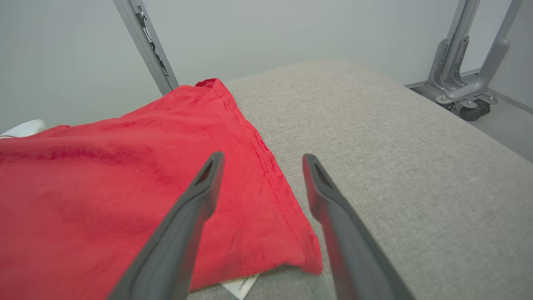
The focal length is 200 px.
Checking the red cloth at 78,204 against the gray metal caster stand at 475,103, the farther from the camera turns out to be the gray metal caster stand.
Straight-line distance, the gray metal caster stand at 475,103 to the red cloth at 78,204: 39.1 inches.
